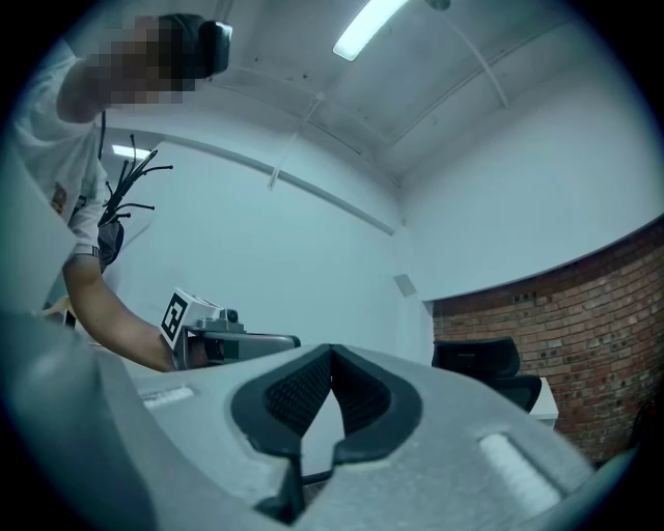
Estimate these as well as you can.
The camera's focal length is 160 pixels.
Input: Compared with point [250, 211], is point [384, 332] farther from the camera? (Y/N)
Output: Y
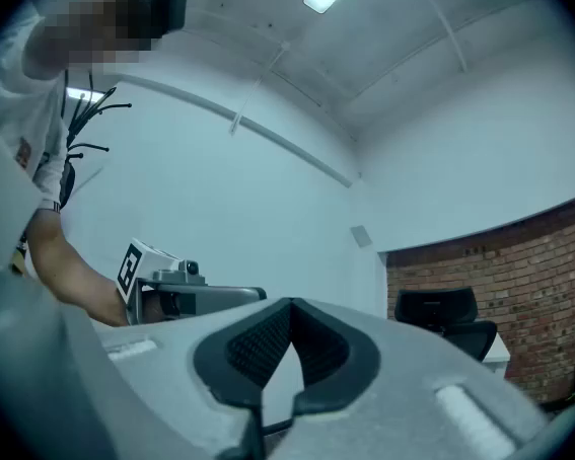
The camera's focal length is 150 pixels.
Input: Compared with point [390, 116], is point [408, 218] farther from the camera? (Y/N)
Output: N
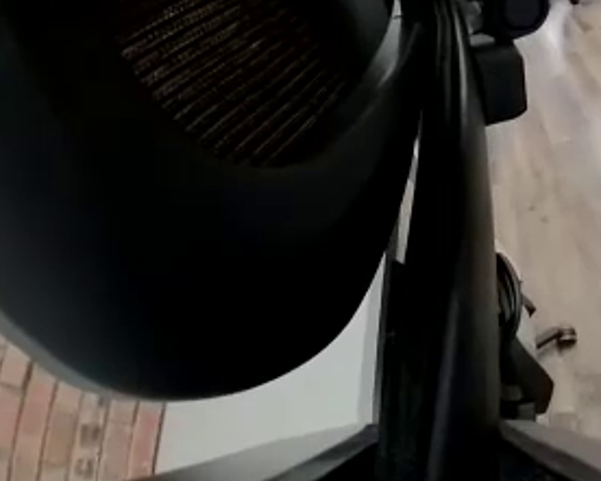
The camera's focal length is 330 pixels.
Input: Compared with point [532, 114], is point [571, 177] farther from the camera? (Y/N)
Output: N
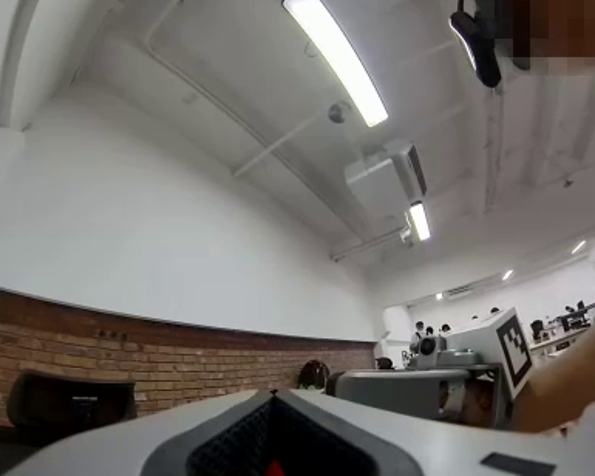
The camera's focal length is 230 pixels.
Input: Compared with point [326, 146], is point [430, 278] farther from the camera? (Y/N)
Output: Y
